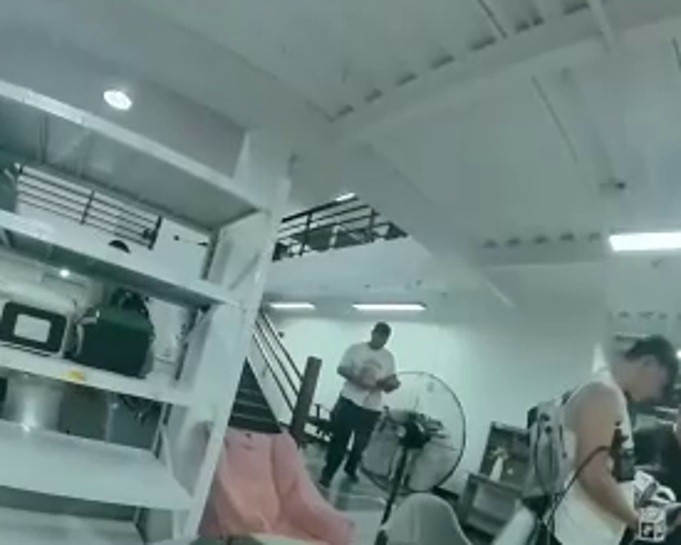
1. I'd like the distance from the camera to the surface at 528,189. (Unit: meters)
The surface at 528,189 sits about 2.94 metres away.
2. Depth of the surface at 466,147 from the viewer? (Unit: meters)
Somewhere near 2.69 metres.
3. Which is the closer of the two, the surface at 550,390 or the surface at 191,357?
The surface at 191,357 sits closer.
